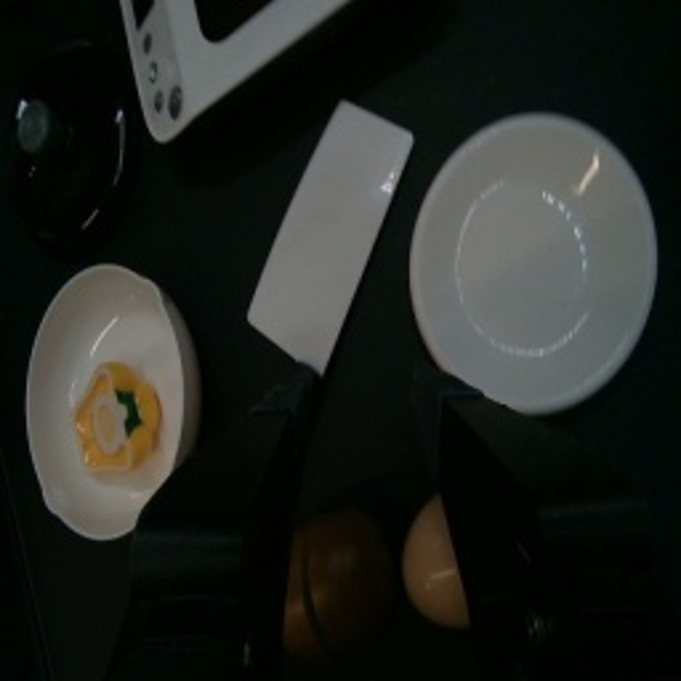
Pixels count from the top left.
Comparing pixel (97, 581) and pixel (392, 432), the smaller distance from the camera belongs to pixel (392, 432).
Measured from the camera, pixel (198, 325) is 27 cm away.
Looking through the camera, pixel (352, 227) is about 24 cm away.
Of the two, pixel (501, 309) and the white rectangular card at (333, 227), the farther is the white rectangular card at (333, 227).
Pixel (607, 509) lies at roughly 7 cm from the camera.
